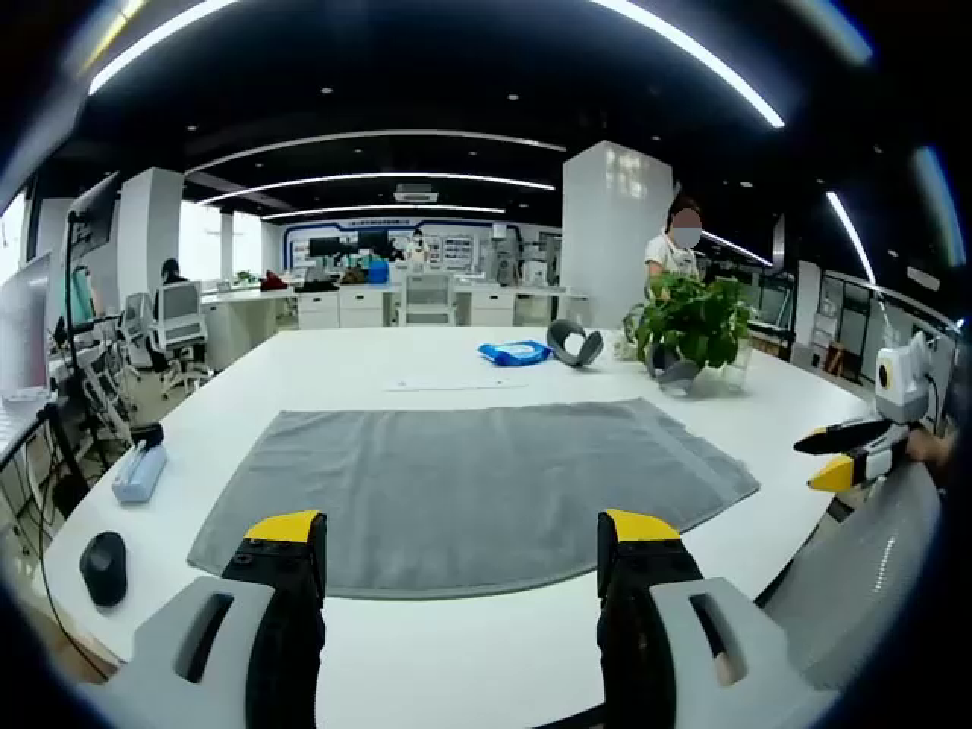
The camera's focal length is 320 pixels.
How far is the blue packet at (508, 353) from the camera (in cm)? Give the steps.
True span ≈ 19.1 cm
Opposite edges: (480, 353), (550, 353)
Span in the image = 550 - 480 = 70 px
Distance from the camera = focal length × true span / span in the image = 320 × 19.1 / 70 = 87.3 cm
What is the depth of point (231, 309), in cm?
243.4
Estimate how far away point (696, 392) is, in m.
0.67
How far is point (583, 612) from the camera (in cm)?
19.1
